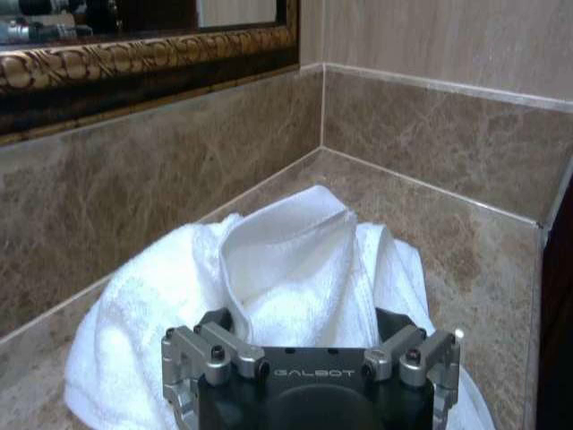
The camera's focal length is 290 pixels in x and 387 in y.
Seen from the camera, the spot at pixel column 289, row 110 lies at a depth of 48.9 centimeters.
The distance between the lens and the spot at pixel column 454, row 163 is 44.3 centimeters.
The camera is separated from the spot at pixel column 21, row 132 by 23.7 centimeters.
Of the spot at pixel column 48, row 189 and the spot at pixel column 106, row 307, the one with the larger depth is the spot at pixel column 48, row 189.
